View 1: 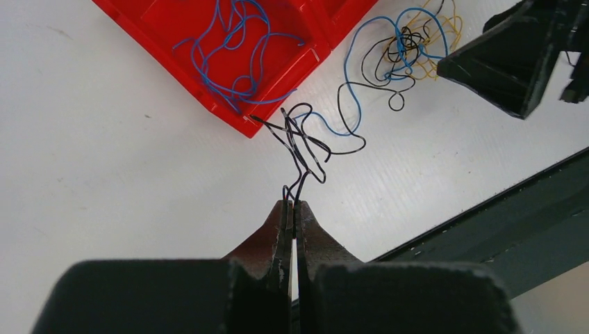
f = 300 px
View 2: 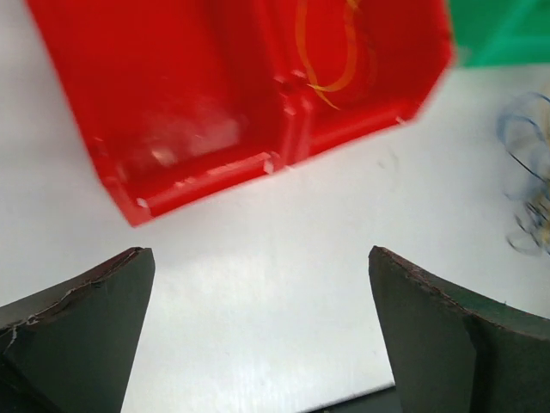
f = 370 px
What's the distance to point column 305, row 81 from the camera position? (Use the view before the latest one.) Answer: Point column 305, row 81 sits 33.2 centimeters from the camera.
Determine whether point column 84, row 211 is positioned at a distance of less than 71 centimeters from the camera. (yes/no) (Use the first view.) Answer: yes
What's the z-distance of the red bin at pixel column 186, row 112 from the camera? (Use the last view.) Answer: Measured from the camera, the red bin at pixel column 186, row 112 is 27.4 centimeters away.
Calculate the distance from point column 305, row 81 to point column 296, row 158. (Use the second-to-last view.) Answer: distance from point column 305, row 81 to point column 296, row 158 is roughly 8.8 centimeters
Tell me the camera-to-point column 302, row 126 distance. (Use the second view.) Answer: Point column 302, row 126 has a depth from the camera of 22.8 centimeters.
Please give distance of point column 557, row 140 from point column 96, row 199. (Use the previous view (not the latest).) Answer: The distance separating point column 557, row 140 and point column 96, row 199 is roughly 55.1 centimeters.
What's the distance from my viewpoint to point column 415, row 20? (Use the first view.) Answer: Point column 415, row 20 appears at a camera distance of 32.5 centimeters.
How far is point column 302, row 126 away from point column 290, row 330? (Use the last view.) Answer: distance from point column 302, row 126 to point column 290, row 330 is roughly 19.5 centimeters
